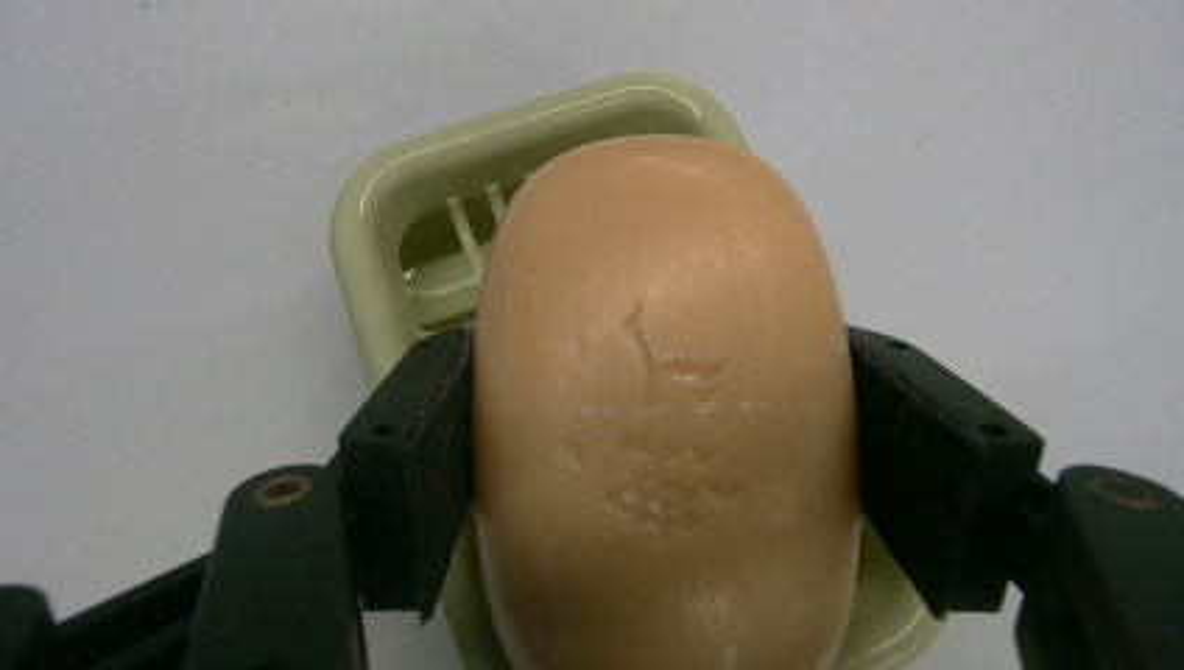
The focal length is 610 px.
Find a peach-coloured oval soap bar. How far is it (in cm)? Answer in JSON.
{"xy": [663, 400], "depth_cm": 7.4}
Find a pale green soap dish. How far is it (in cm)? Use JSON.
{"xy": [425, 196], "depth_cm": 12.3}
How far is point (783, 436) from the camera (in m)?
0.076
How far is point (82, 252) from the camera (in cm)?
14.2
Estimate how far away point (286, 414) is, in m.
0.134
